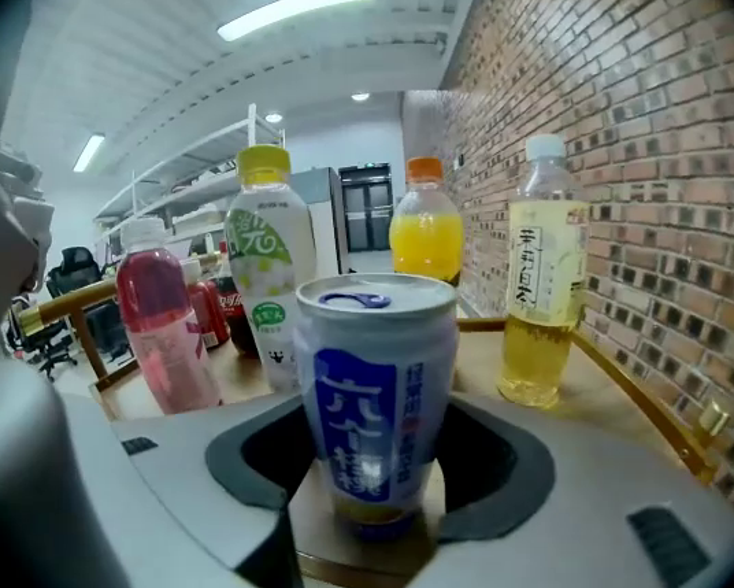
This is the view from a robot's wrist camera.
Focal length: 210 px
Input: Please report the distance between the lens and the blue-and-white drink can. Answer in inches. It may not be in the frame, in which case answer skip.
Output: 2.6 inches.
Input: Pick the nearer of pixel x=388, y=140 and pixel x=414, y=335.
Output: Pixel x=414, y=335.
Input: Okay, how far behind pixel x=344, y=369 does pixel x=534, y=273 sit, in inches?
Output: 2.3 inches.
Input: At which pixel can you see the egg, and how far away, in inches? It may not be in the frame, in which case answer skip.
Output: skip
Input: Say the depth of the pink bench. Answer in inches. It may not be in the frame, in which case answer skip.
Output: skip
